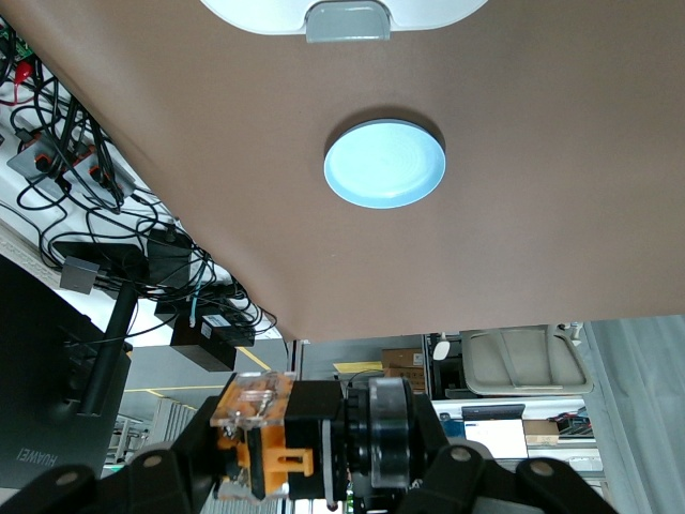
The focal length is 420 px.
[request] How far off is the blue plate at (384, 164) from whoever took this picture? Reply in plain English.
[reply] From where the picture was taken, the blue plate at (384, 164) is about 26.0 in away.
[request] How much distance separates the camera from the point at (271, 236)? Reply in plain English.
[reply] The point at (271, 236) appears at a camera distance of 33.0 in.
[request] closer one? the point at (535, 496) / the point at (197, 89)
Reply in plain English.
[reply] Between the point at (535, 496) and the point at (197, 89), the one that comes first in depth is the point at (535, 496).
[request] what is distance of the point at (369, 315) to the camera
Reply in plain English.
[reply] From where the picture was taken, the point at (369, 315) is about 46.0 in away.
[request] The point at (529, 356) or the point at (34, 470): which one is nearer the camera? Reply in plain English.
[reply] Between the point at (529, 356) and the point at (34, 470), the one that comes first in depth is the point at (34, 470).
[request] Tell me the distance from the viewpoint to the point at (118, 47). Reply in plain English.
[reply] The camera sees the point at (118, 47) at a depth of 19.6 in.
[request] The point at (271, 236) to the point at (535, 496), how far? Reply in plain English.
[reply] In the real scene, the point at (271, 236) and the point at (535, 496) are separated by 30.5 in, point to point.
